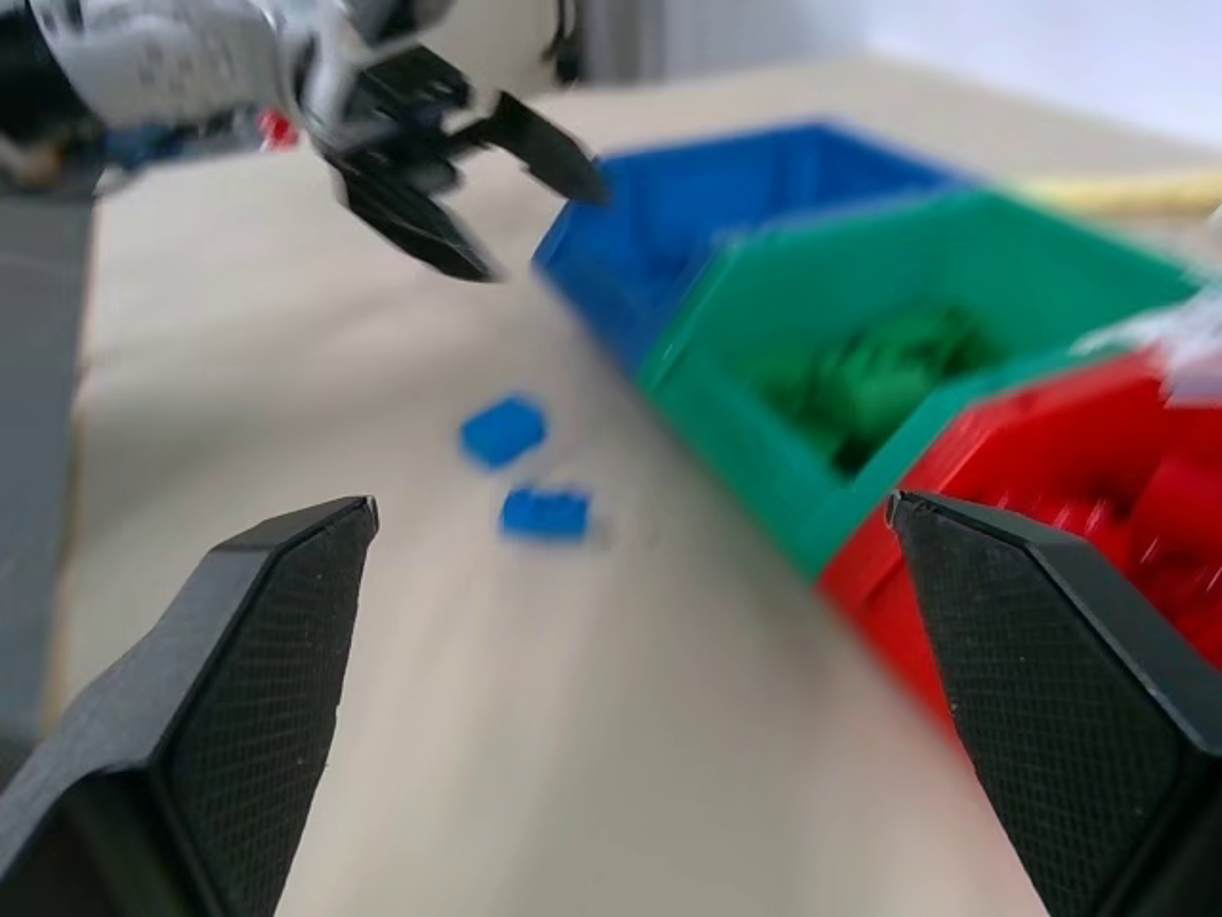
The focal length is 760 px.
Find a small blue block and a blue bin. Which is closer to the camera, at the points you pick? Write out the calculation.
Small blue block: pixel (510, 428), depth ≈ 30.6 cm
Blue bin: pixel (799, 167), depth ≈ 41.3 cm
Comparison: 30.6 < 41.3
Closer to the camera: small blue block
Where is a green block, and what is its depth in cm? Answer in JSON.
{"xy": [829, 344], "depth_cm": 32.4}
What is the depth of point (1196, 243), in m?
0.42
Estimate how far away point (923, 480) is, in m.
0.20
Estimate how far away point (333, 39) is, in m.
0.30
